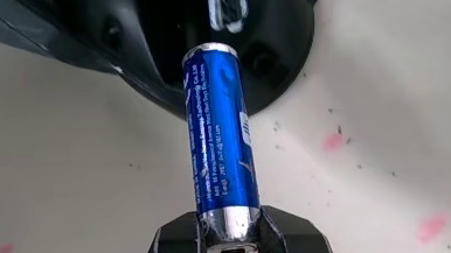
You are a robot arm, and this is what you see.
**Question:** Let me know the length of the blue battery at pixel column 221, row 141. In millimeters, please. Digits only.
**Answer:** 47

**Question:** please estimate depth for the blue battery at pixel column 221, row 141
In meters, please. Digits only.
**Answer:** 0.097

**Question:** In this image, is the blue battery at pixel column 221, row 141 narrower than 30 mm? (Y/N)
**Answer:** Y

